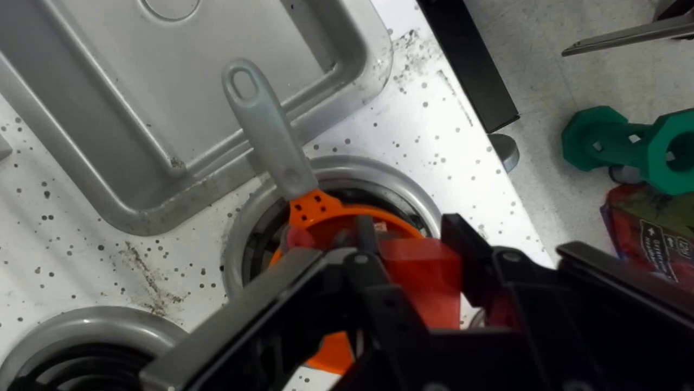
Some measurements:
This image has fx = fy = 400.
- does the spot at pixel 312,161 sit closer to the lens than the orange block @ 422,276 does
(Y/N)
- N
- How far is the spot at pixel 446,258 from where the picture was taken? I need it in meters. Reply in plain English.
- The camera sees the spot at pixel 446,258 at a depth of 0.141 meters.
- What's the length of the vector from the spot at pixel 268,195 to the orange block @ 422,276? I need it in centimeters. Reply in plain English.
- The direct distance between the spot at pixel 268,195 and the orange block @ 422,276 works out to 10.9 centimeters.
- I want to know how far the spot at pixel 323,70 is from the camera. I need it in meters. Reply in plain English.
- The distance between the lens and the spot at pixel 323,70 is 0.285 meters.
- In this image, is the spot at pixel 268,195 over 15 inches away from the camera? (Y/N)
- N
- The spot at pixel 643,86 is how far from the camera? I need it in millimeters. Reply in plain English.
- In camera coordinates, the spot at pixel 643,86 has a depth of 870 millimeters.
